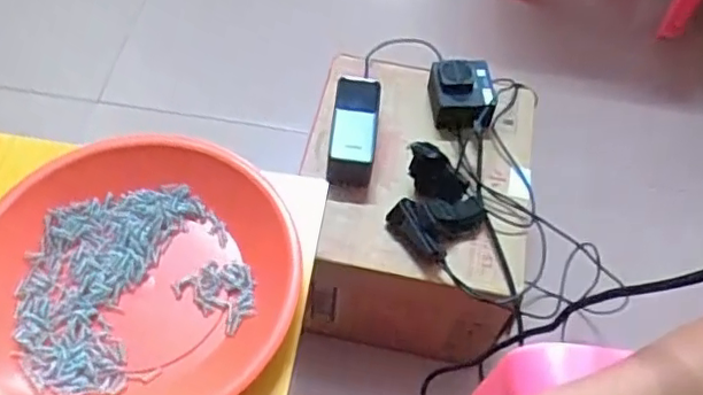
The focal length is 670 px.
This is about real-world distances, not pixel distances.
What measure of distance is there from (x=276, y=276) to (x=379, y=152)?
0.405m

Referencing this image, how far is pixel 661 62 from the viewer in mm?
1388

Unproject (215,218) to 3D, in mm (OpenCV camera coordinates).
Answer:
(-89, 14, 437)

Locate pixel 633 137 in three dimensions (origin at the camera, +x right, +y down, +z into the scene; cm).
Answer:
(52.5, -11.2, 124.2)

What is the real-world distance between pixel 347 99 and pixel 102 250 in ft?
1.457

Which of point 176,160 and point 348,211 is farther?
point 348,211

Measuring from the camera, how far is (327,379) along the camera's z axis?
94.0cm

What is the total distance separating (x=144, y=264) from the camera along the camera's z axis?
416mm

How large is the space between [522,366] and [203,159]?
0.799 ft

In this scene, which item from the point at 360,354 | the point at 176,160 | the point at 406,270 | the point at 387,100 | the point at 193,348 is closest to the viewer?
the point at 193,348

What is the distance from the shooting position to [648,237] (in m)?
1.315

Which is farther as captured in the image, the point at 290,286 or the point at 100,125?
the point at 100,125

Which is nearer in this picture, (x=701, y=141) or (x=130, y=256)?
(x=130, y=256)

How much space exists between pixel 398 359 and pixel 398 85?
383mm

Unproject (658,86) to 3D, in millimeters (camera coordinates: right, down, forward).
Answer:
(667, -241, 1448)

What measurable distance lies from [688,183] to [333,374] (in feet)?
2.634

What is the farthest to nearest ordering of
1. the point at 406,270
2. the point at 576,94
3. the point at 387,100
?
1. the point at 576,94
2. the point at 387,100
3. the point at 406,270

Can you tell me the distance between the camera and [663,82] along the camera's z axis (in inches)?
56.69

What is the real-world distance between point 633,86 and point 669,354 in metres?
1.158

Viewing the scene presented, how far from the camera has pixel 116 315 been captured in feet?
1.311

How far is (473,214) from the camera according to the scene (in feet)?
2.501

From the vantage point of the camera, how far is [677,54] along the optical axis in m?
1.409

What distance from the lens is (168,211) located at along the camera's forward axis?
0.437 meters
